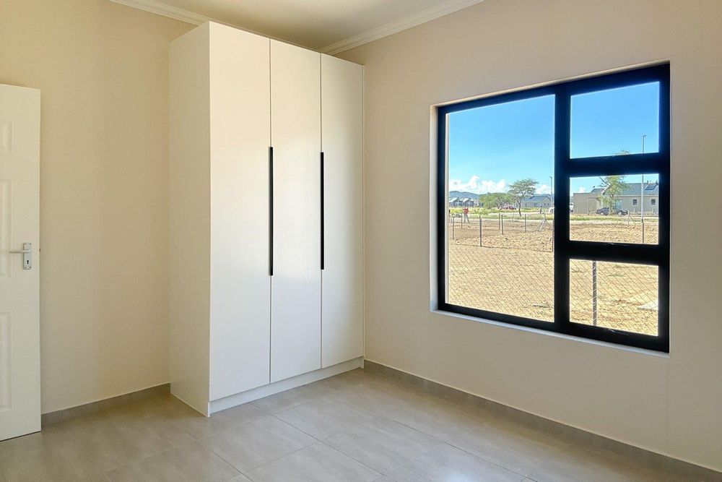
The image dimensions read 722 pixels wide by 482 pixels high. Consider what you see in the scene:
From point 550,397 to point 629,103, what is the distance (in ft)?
5.78

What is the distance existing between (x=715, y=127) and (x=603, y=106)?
61 cm

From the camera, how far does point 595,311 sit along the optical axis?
286 cm

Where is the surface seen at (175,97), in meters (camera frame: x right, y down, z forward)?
(-1.31, -1.01, 3.41)

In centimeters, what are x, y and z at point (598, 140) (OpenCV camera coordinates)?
(138, -58, 282)

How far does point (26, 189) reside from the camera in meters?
2.82

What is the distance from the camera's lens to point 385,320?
395 centimetres

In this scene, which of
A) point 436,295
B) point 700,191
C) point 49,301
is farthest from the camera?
point 436,295

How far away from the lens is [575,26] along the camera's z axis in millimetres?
2805

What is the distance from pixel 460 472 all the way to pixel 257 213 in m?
2.05

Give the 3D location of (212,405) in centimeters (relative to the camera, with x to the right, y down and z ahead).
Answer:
(-98, 109, 321)

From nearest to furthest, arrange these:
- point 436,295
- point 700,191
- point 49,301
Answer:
point 700,191 → point 49,301 → point 436,295

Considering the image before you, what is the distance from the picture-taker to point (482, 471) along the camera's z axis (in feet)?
8.18

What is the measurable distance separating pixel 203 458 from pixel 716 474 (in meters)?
2.59

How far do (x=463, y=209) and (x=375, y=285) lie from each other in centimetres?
100

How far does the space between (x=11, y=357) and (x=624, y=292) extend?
11.5 ft

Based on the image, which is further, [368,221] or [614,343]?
[368,221]

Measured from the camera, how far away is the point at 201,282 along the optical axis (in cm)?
321

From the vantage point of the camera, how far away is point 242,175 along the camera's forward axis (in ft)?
10.7

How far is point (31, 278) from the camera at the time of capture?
285cm

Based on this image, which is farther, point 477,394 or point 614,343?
point 477,394

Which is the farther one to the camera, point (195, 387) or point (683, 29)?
point (195, 387)

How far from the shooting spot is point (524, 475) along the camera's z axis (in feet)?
8.02
